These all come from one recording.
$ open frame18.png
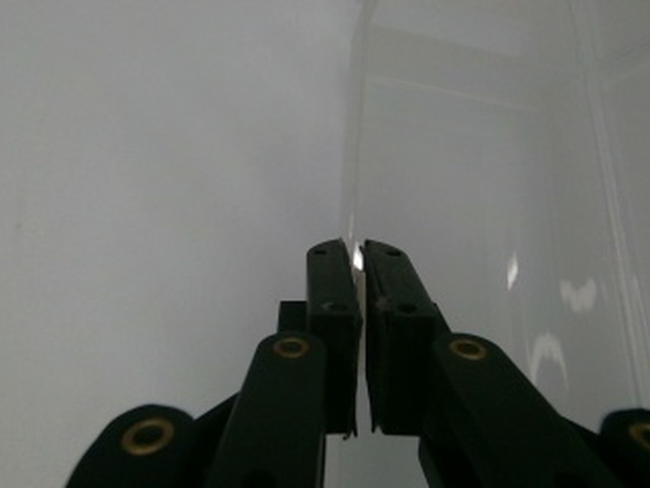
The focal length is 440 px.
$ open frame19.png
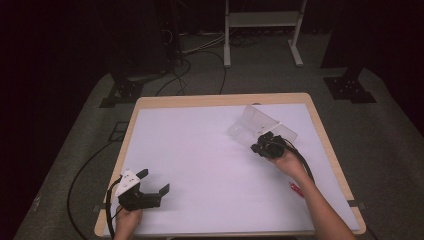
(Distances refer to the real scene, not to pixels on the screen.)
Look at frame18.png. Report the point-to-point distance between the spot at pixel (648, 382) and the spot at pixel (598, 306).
about 0.032 meters
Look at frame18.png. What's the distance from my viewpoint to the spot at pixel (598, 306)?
about 0.181 meters
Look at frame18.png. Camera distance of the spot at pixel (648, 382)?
about 0.172 meters
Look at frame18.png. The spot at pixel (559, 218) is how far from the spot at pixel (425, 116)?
about 0.070 meters
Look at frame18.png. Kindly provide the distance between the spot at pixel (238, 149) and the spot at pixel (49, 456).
about 0.112 meters
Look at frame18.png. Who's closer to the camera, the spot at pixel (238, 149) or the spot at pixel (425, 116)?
the spot at pixel (238, 149)
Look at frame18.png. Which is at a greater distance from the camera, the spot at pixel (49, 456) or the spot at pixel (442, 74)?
the spot at pixel (442, 74)
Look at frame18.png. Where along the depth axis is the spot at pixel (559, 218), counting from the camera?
about 0.188 meters
